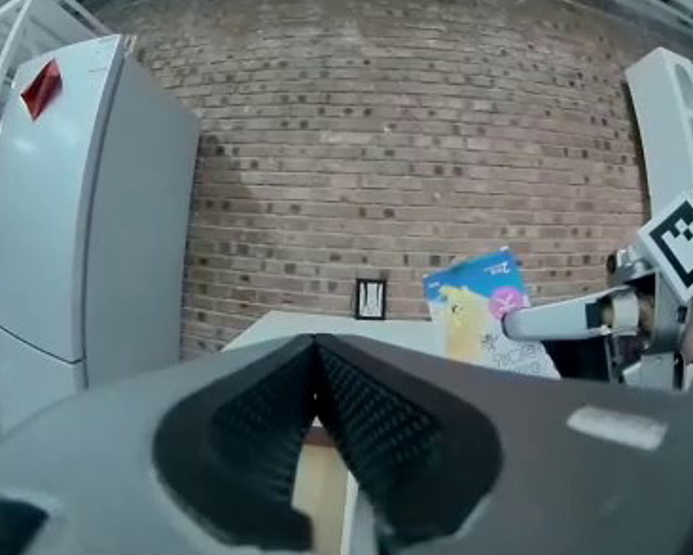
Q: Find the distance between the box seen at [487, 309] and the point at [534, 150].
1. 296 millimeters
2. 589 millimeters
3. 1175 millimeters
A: 3
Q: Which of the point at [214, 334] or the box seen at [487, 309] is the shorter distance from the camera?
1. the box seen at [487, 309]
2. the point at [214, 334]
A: 1
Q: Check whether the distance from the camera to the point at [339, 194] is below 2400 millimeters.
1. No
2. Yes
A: 2
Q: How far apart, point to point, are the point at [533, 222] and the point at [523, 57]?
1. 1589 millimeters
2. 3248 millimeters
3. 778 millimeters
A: 3
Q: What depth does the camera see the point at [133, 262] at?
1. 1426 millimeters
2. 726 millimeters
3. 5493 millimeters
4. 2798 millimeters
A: 2
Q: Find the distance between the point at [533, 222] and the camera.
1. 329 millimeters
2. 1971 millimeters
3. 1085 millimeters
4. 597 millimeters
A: 3
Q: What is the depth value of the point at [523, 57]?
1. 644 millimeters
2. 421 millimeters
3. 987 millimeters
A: 3
